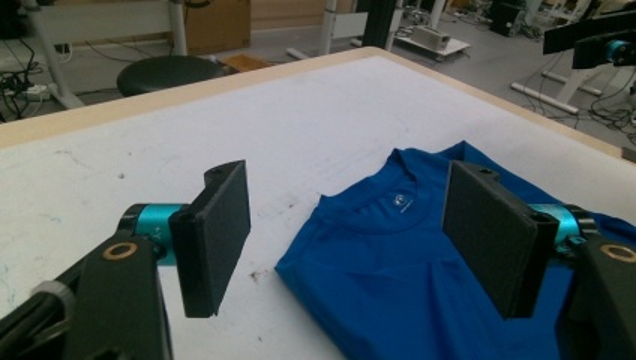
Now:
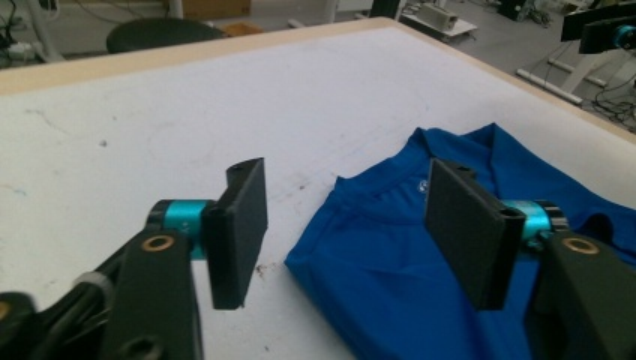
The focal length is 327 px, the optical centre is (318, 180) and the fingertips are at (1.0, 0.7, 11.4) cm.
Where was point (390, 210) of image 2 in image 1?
[368, 222]
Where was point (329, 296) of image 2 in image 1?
[310, 293]
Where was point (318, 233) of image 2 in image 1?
[304, 243]
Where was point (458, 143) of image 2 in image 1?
[432, 160]
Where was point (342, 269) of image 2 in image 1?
[323, 272]
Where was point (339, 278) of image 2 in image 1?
[320, 279]
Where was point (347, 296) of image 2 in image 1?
[326, 293]
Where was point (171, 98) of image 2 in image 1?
[178, 134]
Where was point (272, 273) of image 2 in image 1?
[264, 278]
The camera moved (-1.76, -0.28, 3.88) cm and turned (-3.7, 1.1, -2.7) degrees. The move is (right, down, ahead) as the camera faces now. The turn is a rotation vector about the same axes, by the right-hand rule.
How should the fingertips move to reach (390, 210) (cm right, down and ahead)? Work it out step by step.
Match in image 1: (368, 222)
Lens distortion: small
Without the rotation = (368, 222) rotated by (3.7, -1.1, 2.7) degrees = (360, 203)
Parallax in x = 360 − 390 = -30 px
Pixels from centre = 360 − 318 = 42 px
Depth = (focal length × move right − pixels from centre × move ahead) / parallax = (327 × (-1.76) − 42 × 3.88) / (-30) = (-575.52 − 162.96) / (-30) = -738.48 / (-30) = 24.6 cm
Right of the camera = (x − centre x) × depth / focal length = (390 − 318) × 24.6 / 327 = 5.4 cm
Down from the camera = (y − centre y) × depth / focal length = (210 − 180) × 24.6 / 327 = 2.3 cm
Offset = (right, down, depth) − fingertips = (5.4, 2.3, 24.6) − (1.0, 0.7, 11.4) = (4.4, 1.6, 13.2) cm
Would the fingertips close on that exact spot? no
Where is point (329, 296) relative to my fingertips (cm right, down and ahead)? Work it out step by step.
Match in image 1: (310, 293)
Lens distortion: small
Without the rotation = (310, 293) rotated by (3.7, -1.1, 2.7) degrees = (299, 269)
Parallax in x = 299 − 329 = -30 px
Pixels from centre = 299 − 318 = -19 px
Depth = (focal length × move right − pixels from centre × move ahead) / parallax = (327 × (-1.76) − (-19) × 3.88) / (-30) = (-575.52 − (-73.72)) / (-30) = -501.8 / (-30) = 16.7 cm
Right of the camera = (x − centre x) × depth / focal length = (329 − 318) × 16.7 / 327 = 0.6 cm
Down from the camera = (y − centre y) × depth / focal length = (296 − 180) × 16.7 / 327 = 5.9 cm
Offset = (right, down, depth) − fingertips = (0.6, 5.9, 16.7) − (1.0, 0.7, 11.4) = (-0.4, 5.2, 5.3) cm
Would the fingertips close on that exact spot? no
